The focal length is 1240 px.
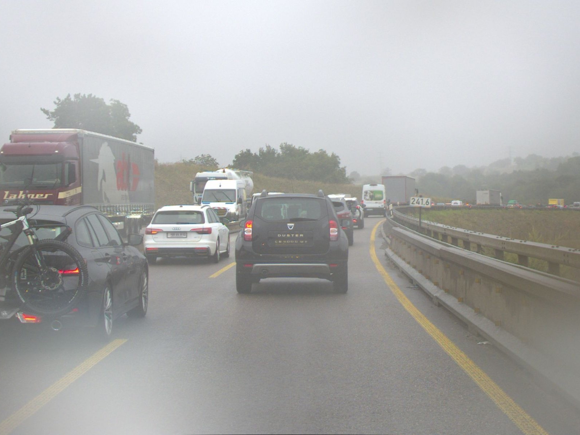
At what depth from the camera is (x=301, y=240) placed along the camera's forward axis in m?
18.9

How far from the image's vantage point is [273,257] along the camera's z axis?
753 inches

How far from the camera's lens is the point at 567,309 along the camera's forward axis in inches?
361

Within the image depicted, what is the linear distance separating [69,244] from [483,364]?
3.88 meters

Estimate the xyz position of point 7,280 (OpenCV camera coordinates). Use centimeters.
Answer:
(-256, 57, 1126)

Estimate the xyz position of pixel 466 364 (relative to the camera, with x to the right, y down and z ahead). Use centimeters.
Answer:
(162, 134, 1144)

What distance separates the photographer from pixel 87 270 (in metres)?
11.2

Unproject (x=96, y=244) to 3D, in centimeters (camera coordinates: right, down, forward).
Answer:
(-177, 24, 1131)

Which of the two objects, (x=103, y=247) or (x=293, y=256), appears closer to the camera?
(x=103, y=247)

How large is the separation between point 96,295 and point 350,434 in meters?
4.13

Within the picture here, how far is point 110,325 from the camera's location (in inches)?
437

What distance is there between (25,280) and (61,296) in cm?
40

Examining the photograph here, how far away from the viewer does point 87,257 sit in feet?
36.9

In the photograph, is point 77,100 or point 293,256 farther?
point 293,256

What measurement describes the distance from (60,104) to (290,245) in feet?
27.0

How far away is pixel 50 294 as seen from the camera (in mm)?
11059

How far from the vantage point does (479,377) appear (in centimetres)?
1045

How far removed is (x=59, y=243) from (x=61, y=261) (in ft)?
0.62

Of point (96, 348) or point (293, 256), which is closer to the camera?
point (96, 348)

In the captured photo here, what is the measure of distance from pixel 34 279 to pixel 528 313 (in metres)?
4.45

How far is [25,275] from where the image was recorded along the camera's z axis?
11370 millimetres
